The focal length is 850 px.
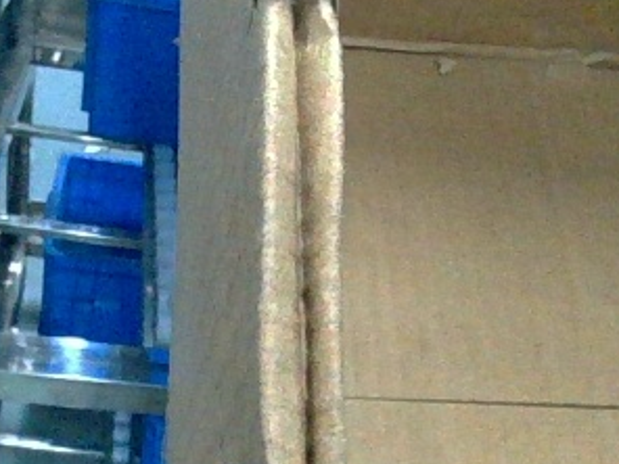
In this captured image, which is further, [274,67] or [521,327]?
[521,327]

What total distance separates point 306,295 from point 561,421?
0.235 metres

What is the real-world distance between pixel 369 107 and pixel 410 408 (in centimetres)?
11.8

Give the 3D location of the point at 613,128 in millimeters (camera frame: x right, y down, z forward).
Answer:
(119, -40, 356)

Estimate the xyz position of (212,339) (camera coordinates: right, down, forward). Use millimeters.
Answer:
(-14, 15, 119)

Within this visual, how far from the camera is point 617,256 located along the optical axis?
0.329 metres

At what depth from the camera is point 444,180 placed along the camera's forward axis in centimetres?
32.6

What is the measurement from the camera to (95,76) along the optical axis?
37.50 inches

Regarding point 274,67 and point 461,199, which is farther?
point 461,199

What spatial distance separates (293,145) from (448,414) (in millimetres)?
216

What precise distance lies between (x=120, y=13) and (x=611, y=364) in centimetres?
74.5

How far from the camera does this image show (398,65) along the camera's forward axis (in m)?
0.345

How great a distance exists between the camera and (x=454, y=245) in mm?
314

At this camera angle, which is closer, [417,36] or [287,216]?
[287,216]

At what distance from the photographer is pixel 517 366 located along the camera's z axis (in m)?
0.297

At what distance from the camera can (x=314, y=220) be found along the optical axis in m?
0.081

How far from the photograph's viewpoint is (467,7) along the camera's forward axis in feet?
1.097

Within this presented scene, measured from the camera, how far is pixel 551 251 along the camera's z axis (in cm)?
32.2

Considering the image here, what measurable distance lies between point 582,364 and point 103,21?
747mm

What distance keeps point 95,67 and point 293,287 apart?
924mm

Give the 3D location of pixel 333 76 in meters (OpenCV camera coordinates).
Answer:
(0.002, -0.015, 0.086)
